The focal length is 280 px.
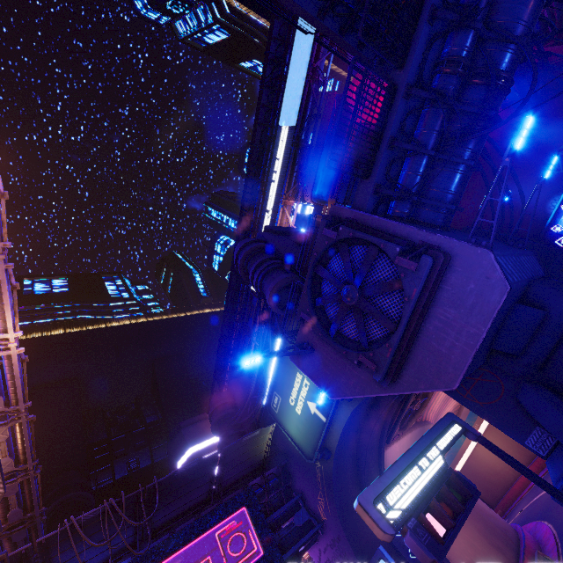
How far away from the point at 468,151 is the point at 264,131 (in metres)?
39.4

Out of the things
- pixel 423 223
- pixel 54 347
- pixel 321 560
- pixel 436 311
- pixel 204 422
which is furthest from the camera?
pixel 54 347

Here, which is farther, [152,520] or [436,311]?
[152,520]

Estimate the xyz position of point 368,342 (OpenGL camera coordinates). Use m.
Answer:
(2.82, -1.99, -9.16)

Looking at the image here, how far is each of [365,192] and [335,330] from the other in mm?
5079

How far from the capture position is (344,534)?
18125mm

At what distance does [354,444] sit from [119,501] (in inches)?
570

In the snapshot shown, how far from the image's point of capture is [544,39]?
14.8 metres

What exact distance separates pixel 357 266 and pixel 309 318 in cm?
271

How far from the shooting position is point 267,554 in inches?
667

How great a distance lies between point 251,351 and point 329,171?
108ft

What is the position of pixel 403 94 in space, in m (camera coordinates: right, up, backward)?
(3.86, 5.92, -8.92)

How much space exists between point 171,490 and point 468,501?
601 inches

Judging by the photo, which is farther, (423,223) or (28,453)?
(28,453)

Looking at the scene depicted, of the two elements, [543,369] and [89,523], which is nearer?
[543,369]

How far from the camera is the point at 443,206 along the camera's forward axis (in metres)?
10.2

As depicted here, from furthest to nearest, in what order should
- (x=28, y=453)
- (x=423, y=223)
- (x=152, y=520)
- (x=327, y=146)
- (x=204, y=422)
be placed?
1. (x=204, y=422)
2. (x=327, y=146)
3. (x=28, y=453)
4. (x=152, y=520)
5. (x=423, y=223)

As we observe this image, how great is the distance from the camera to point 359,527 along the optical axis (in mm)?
18766

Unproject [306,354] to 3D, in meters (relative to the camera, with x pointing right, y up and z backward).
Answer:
(1.10, -3.24, -12.41)

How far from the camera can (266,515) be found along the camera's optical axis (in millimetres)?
20078

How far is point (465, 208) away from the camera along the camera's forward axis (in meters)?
25.3

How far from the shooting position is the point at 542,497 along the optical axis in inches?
1308

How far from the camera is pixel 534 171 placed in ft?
71.1
